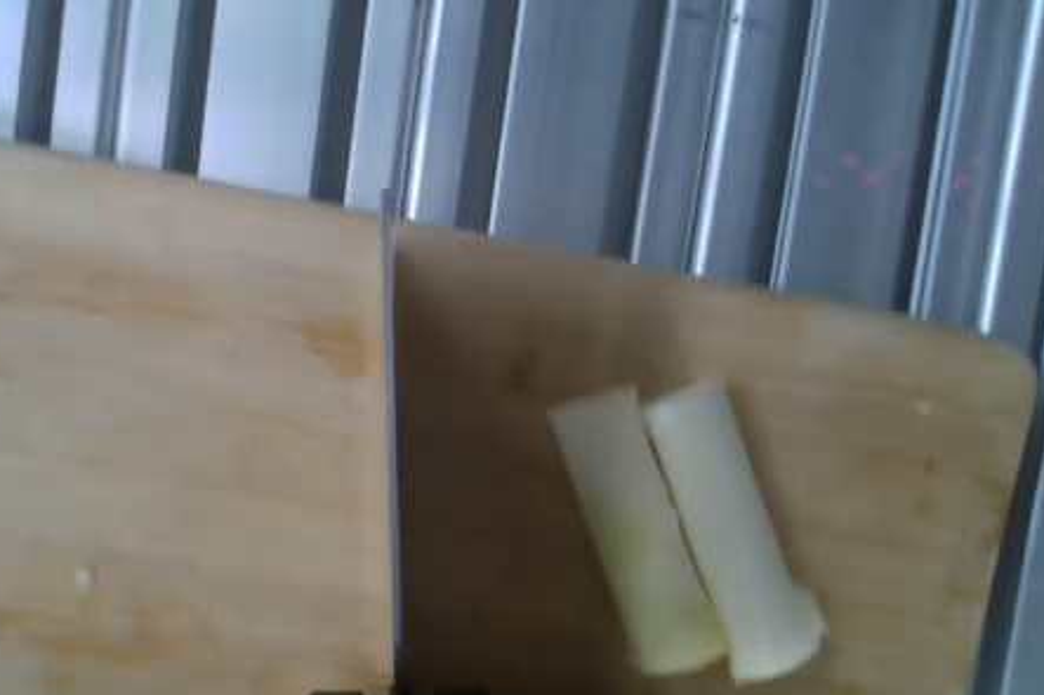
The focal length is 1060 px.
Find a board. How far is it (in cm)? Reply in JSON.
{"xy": [882, 399], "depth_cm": 27.9}
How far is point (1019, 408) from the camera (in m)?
0.279
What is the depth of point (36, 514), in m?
0.284
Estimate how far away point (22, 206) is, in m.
0.279
